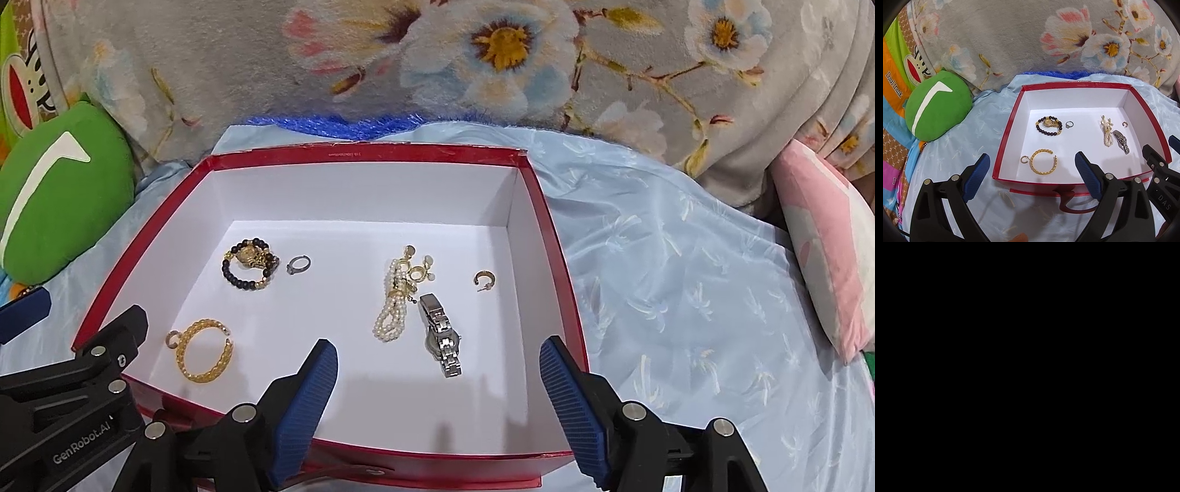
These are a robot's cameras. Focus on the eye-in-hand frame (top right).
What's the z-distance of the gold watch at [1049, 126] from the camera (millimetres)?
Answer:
296 millimetres
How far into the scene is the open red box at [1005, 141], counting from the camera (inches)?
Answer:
7.7 inches
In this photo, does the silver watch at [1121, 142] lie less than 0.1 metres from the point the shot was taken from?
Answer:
No
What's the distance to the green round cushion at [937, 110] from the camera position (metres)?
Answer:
0.334 metres
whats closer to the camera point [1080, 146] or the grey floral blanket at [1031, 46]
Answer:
Point [1080, 146]
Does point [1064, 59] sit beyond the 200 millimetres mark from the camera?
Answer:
Yes
